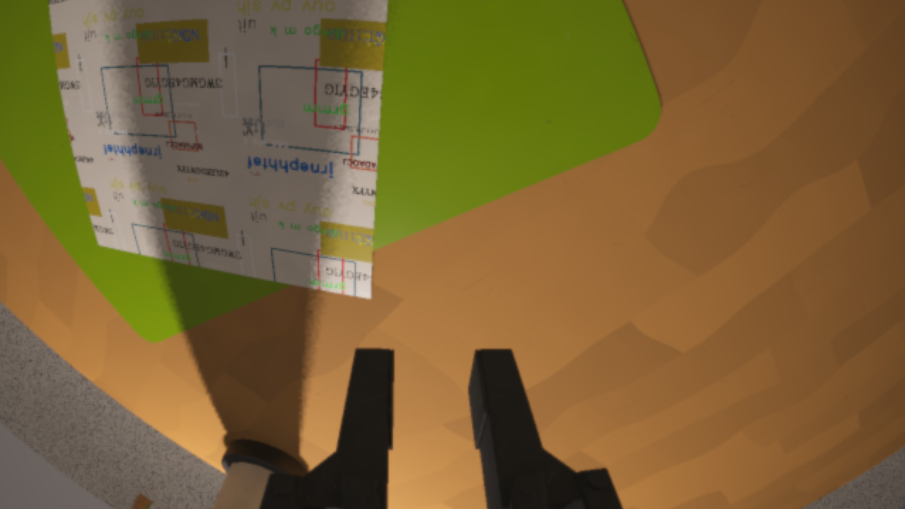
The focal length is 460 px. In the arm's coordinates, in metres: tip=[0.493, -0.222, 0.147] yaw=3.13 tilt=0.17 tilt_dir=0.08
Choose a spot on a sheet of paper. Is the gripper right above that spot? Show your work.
Sheet of paper: at (226, 63)
Spot straight below the gripper: (461, 177)
Gap right in the image ≈ -0.119 m
Gap up in the image ≈ 0.054 m
Image right, in the arm's axes = (cos(yaw), sin(yaw)) = (cos(3.13), sin(3.13)) = (-1.000, 0.012)
Image up, in the arm's axes = (-sin(yaw), cos(yaw)) = (-0.012, -1.000)
Move = gap right × image right + gap up × image up = -0.119 × (-1.000, 0.012) + 0.054 × (-0.012, -1.000) = (0.118, -0.055) m
Target = tip + move = (0.493, -0.222) + (0.118, -0.055) = (0.611, -0.277) m
Length of the move = √(0.118² + (-0.055)²) = 0.130 m
Lined up (within 0.02 m)? 0.130 ≥ 0.02, so no
